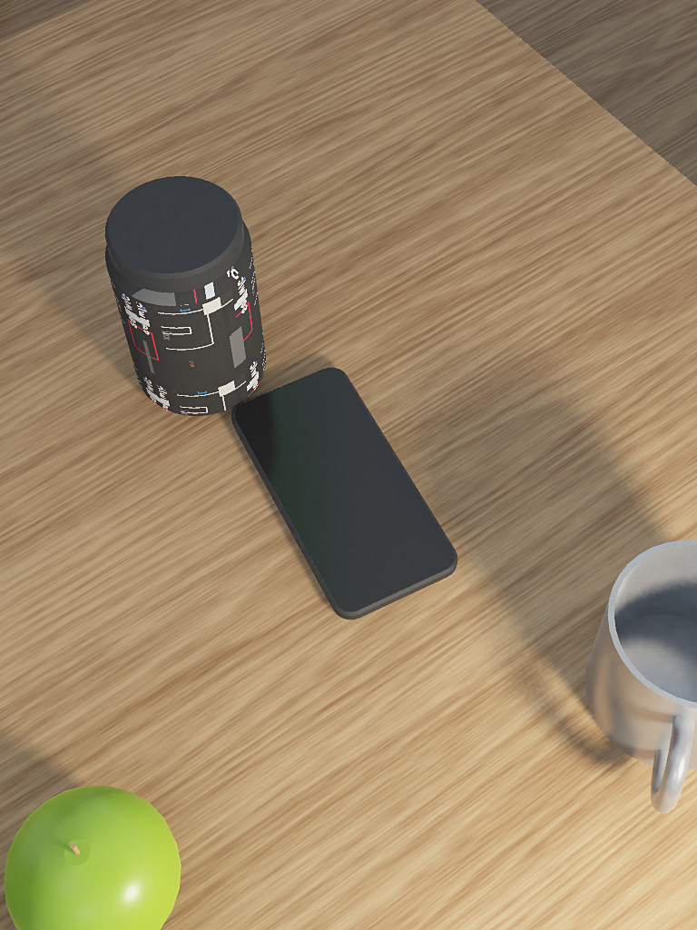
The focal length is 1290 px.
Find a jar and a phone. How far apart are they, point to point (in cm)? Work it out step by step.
Jar: pixel (187, 294), depth ≈ 67.9 cm
Phone: pixel (343, 493), depth ≈ 73.3 cm
Difference in the image plane ≈ 13.4 cm
Depth difference = 73.3 - 67.9 = 5.4 cm
Distance = sqrt(difference in the image plane^2 + depth difference^2) = sqrt(13.4^2 + 5.4^2) = 14.4 cm
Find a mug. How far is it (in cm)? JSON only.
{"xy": [661, 657], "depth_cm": 68.0}
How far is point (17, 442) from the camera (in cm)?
76.7
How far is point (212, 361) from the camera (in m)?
0.725
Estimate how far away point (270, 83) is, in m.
0.928
